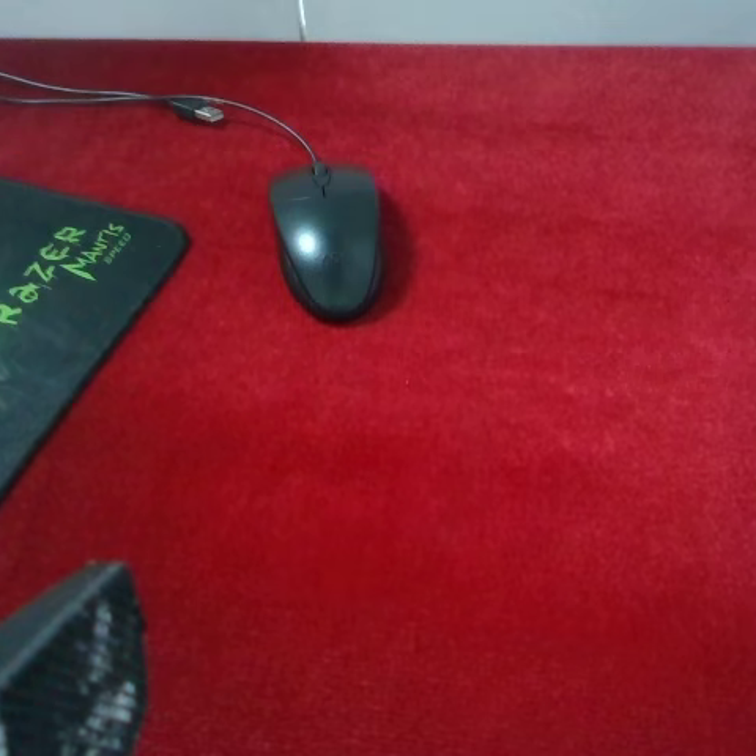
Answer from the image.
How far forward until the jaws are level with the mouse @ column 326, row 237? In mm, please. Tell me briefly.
The axial distance from the jaws to the mouse @ column 326, row 237 is 368 mm.
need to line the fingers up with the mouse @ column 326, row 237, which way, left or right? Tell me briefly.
The mouse @ column 326, row 237 is positioned to the gripper's left.
